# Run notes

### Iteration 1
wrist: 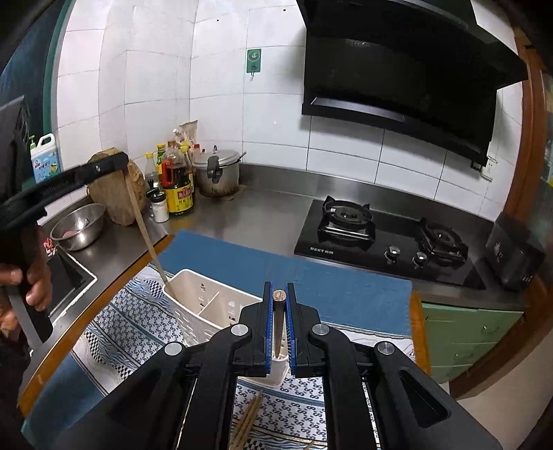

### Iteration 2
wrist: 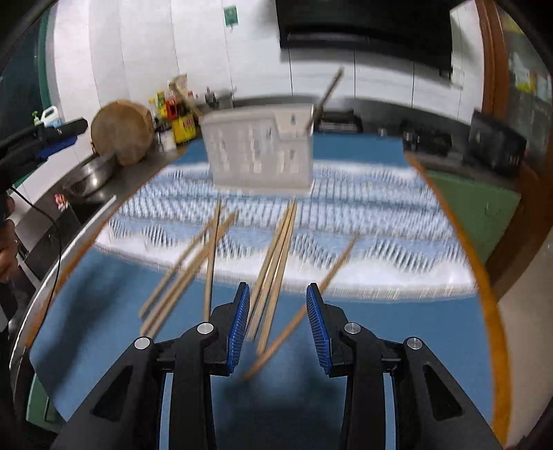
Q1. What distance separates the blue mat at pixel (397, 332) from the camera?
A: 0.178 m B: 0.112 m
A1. A

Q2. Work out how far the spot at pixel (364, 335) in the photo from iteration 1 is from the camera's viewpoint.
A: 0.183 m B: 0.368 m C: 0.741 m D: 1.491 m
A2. B

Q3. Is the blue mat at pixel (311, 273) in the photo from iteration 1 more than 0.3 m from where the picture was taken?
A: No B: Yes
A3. B

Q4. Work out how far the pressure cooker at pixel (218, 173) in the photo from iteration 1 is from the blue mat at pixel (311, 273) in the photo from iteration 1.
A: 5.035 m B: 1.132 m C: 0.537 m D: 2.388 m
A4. C

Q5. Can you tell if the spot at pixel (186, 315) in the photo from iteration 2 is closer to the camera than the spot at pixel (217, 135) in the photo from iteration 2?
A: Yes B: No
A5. A

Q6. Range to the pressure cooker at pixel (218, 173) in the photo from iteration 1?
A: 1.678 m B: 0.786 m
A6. B

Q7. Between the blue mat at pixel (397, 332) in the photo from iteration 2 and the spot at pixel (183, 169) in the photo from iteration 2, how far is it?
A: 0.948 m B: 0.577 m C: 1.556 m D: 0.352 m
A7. B

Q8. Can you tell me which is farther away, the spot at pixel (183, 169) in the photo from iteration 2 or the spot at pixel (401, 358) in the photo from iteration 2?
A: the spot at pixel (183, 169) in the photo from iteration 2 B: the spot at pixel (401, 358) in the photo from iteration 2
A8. A

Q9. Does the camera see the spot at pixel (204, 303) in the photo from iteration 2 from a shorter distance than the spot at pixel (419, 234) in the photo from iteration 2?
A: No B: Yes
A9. B

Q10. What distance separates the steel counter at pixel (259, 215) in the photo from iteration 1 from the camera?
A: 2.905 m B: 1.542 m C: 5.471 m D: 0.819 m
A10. D

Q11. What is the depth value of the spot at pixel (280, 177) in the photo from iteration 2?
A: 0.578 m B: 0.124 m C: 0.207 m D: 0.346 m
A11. D

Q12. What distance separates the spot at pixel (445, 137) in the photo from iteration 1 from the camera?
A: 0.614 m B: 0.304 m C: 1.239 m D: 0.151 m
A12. A

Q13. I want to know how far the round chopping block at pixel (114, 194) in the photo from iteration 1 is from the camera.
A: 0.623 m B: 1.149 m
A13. A

